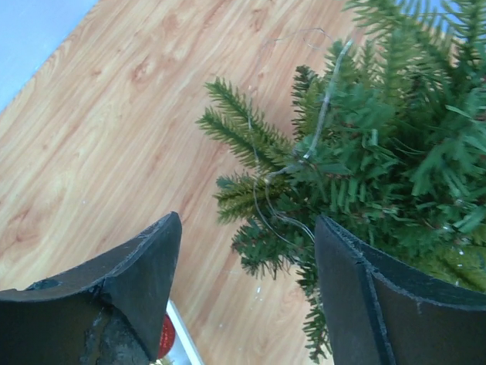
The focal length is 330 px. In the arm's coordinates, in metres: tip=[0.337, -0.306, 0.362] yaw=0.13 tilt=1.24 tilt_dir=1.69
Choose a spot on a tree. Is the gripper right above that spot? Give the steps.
Tree: at (407, 160)
Going straight down, the gripper lands at: (243, 245)
Offset right in the picture ≈ 0.070 m
Offset up in the picture ≈ 0.025 m
Picture right, in the arm's axes = (cos(yaw), sin(yaw)) = (cos(0.13), sin(0.13)) = (0.992, 0.130)
Picture up, in the arm's axes = (-sin(yaw), cos(yaw)) = (-0.130, 0.992)
Move = offset right * picture right + offset up * picture up = 0.070 * (0.992, 0.130) + 0.025 * (-0.130, 0.992) = (0.066, 0.034) m
Target = tip + move = (0.337, -0.306) + (0.066, 0.034) = (0.403, -0.272) m
Distance to move = sqrt(0.066^2 + 0.034^2) = 0.074 m
Lined up (within 0.02 m)? 0.074 >= 0.02, so no
